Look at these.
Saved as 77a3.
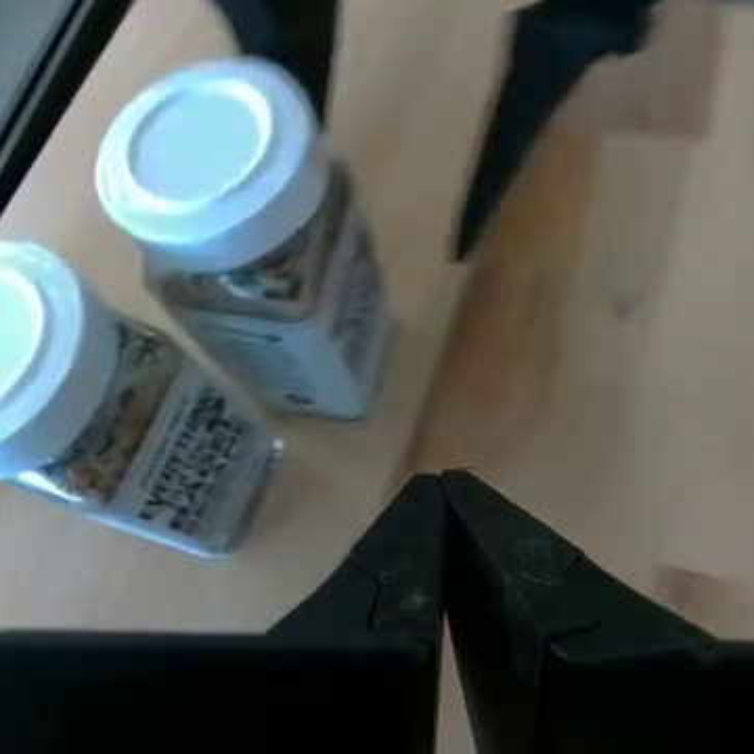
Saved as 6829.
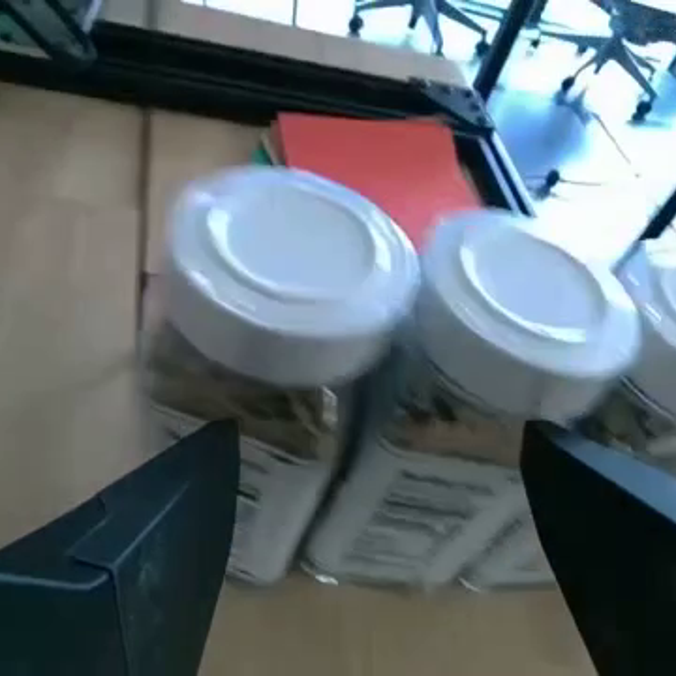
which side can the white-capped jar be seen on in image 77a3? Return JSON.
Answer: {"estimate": "left"}
